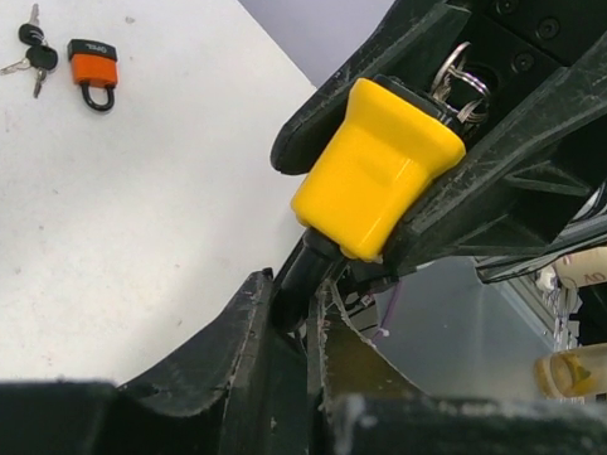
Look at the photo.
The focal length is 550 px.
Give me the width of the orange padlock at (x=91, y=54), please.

It's about 40mm across.

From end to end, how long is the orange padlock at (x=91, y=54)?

67mm or so.

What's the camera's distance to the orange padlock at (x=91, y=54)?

Somewhere near 545mm.

